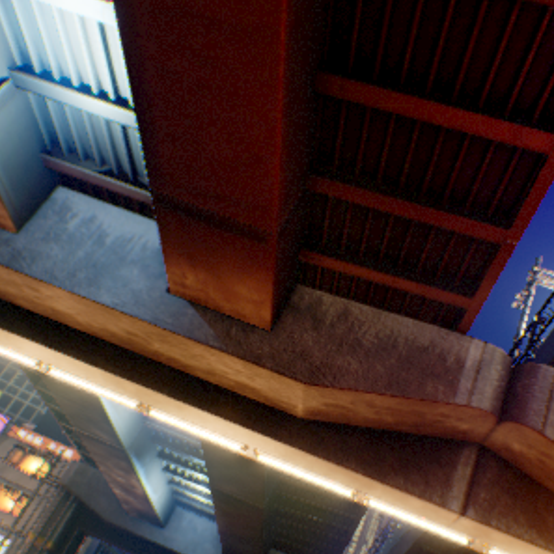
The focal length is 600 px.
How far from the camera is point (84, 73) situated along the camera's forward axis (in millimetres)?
10873

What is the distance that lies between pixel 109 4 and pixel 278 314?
5469 millimetres

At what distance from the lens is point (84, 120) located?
37.8ft

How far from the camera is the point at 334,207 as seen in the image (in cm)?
1065

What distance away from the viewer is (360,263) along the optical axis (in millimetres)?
11135

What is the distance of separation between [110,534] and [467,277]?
27.1 m

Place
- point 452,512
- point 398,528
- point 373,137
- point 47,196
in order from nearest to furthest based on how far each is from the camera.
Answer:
point 373,137 → point 452,512 → point 47,196 → point 398,528

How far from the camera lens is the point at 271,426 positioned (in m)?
11.4

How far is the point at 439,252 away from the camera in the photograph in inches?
416

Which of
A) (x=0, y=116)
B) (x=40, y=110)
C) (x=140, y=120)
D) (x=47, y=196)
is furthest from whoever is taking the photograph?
(x=47, y=196)

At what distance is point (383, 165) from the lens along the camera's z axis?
9.46 metres

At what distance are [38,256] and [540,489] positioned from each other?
10.7 m

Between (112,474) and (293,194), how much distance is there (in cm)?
1985

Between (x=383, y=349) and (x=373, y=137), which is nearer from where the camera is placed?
(x=373, y=137)

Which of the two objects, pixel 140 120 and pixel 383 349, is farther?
pixel 383 349

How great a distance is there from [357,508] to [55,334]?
1426 centimetres

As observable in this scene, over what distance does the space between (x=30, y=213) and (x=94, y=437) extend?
11.7m

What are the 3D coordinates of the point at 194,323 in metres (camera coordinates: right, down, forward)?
(-1.48, 0.94, 11.16)

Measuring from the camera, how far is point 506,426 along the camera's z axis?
10430 millimetres

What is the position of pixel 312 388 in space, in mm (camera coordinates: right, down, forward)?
(665, 2065, 10541)

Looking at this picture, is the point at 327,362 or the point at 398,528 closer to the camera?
the point at 327,362

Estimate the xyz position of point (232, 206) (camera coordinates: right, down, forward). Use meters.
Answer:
(-0.62, -0.96, 9.15)

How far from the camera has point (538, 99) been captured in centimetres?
794
